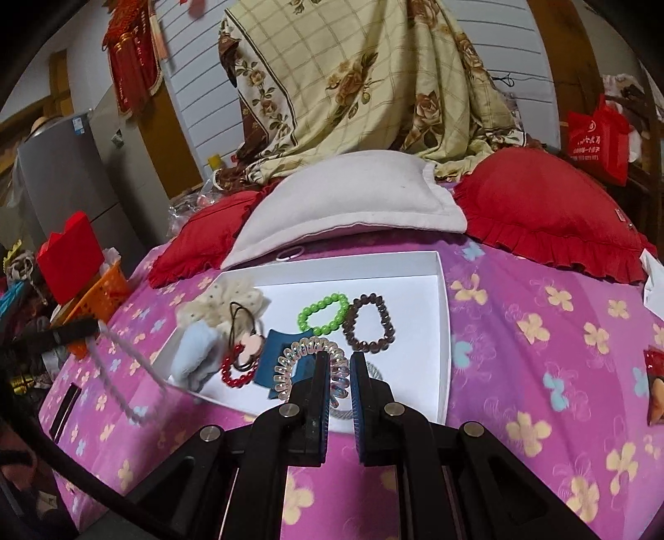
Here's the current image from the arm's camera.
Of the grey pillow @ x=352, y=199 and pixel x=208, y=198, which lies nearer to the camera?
the grey pillow @ x=352, y=199
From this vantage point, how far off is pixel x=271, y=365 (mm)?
220mm
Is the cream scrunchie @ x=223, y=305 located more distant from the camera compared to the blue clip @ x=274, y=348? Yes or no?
yes
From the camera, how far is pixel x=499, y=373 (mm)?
173mm
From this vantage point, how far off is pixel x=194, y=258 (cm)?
51.6cm
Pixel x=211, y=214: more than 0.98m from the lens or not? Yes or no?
no
